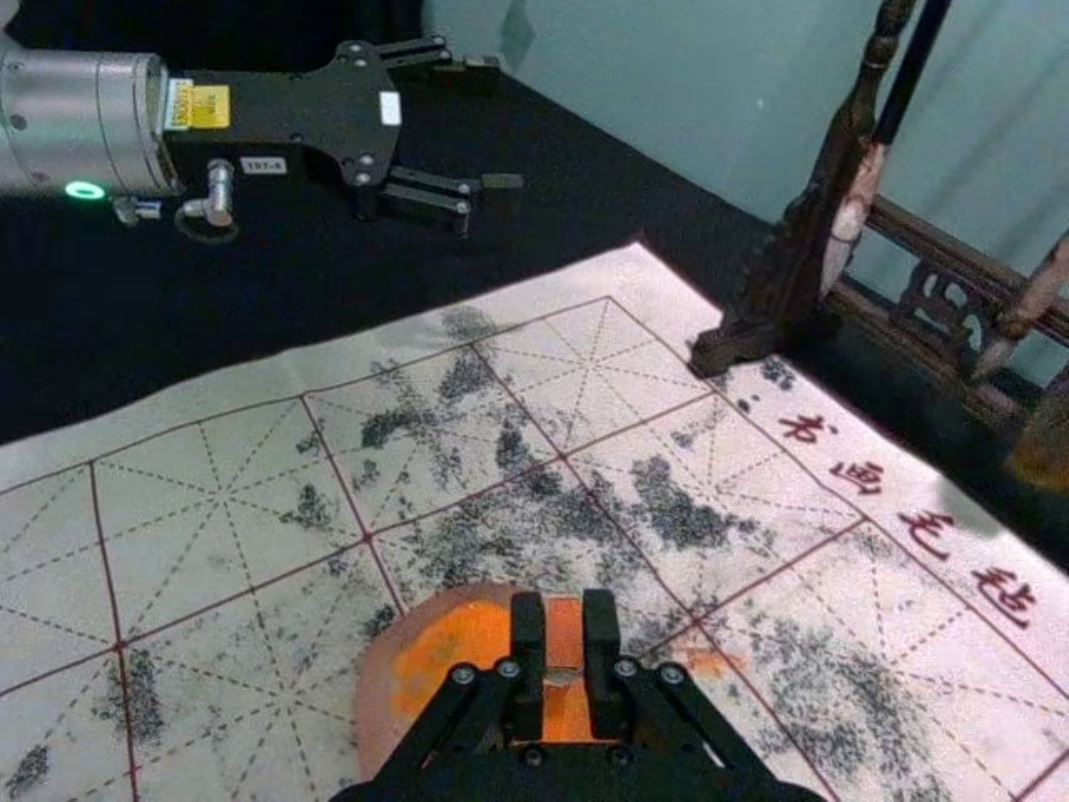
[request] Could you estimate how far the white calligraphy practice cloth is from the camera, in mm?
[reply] 267 millimetres
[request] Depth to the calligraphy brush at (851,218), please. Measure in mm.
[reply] 286 millimetres
